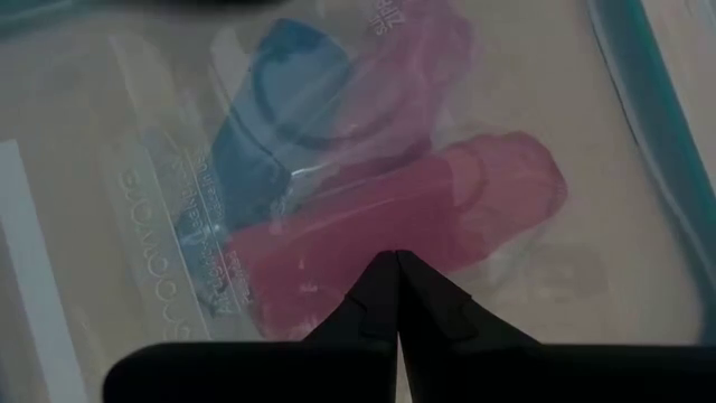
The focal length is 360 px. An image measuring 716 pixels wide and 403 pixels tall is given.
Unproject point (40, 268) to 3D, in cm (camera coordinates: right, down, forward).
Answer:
(-14.5, 2.9, 16.3)

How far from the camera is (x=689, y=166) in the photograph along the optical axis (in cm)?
14.8

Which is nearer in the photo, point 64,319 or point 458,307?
point 458,307

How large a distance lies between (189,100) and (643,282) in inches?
8.08

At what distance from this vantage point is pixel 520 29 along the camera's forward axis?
0.149 metres

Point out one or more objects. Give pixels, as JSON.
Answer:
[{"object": "bright blue bandage", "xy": [274, 112]}]

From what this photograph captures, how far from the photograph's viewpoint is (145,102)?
15.7 cm

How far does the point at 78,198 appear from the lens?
0.530 feet

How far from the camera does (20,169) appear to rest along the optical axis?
0.166 m

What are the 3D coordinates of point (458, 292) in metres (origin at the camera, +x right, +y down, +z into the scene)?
(0.020, 0.019, 0.076)

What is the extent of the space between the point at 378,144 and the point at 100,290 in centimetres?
13.8

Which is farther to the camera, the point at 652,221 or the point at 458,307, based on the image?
the point at 652,221

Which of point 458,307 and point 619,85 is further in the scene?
point 619,85

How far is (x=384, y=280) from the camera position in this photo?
0.269ft

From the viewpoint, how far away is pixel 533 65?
0.148m

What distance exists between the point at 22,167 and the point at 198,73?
0.314 ft

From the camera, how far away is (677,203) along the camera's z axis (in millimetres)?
149

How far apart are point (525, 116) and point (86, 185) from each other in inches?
7.55
